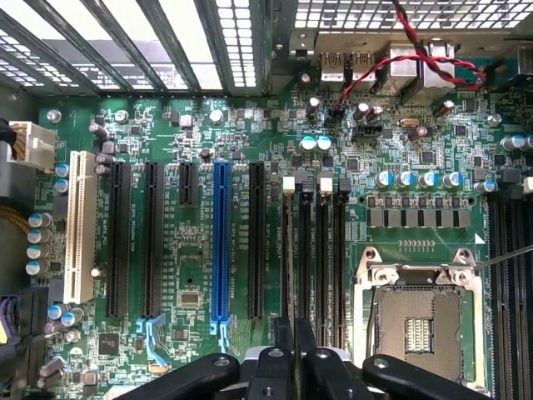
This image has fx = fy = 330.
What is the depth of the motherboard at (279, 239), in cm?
19.9
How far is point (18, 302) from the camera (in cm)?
17.3
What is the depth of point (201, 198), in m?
0.200
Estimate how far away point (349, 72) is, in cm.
19.3
